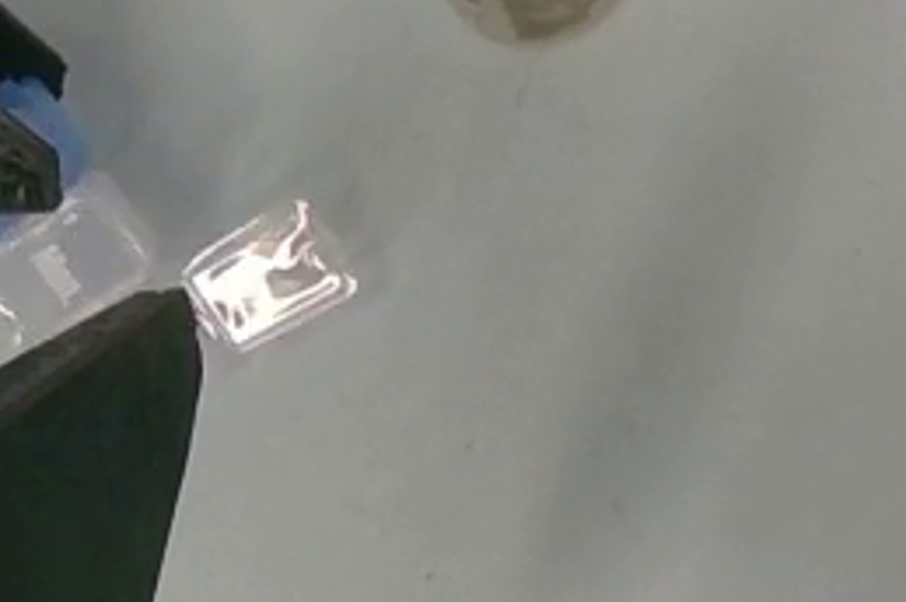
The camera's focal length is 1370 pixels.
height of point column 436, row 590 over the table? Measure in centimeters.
0.0
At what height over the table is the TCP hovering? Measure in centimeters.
19.8
